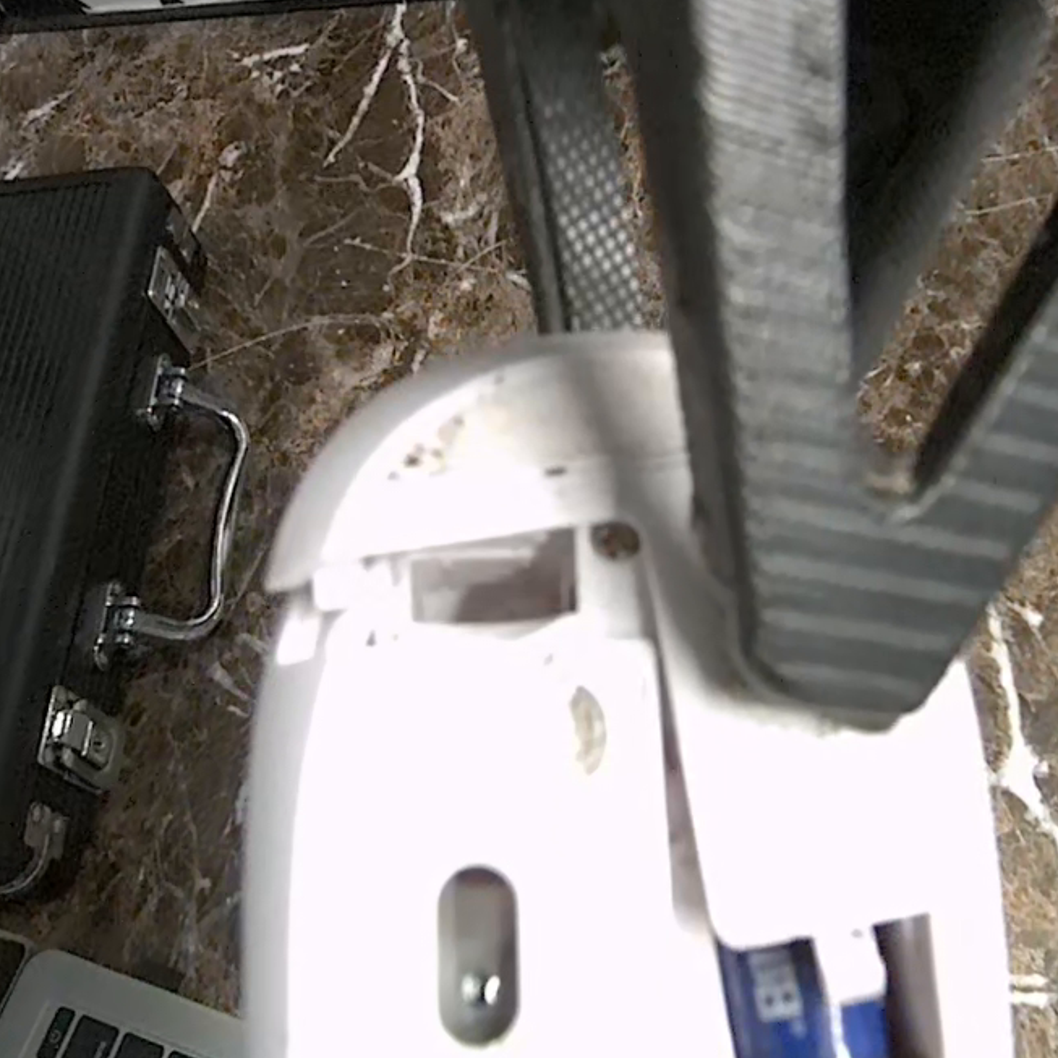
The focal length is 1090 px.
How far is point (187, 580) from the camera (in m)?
0.46
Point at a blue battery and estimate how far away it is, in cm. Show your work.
Position in the image: (801, 1036)
Endpoints: (729, 1021), (886, 1007)
Size in the image = √((886 - 729)² + (1021 - 1007)²) = 158 px
Real size ≈ 1.1 cm
Depth = focal length · real size / size in the image = 1090 · 1.1 / 158 = 7.6 cm
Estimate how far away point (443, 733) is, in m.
0.08
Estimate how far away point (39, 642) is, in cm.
39.1
